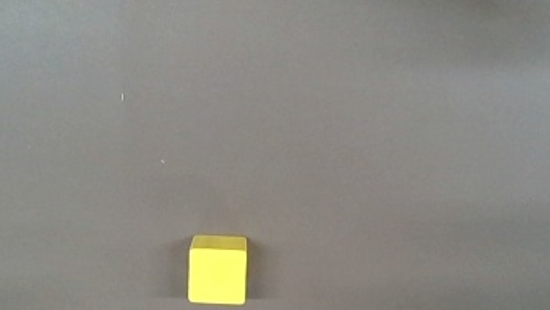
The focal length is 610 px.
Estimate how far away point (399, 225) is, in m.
0.572
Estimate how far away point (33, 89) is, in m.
0.551
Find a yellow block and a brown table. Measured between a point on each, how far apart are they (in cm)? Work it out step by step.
Yellow block: at (220, 269), depth ≈ 52.8 cm
Brown table: at (497, 98), depth ≈ 54.8 cm
Difference across the image ≈ 29.0 cm
Depth difference = 54.8 − 52.8 = 2.0 cm
Straight-line distance = √(difference across the image² + depth difference²) = √(29.0² + 2.0²) = 29.1 cm
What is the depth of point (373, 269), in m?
0.581
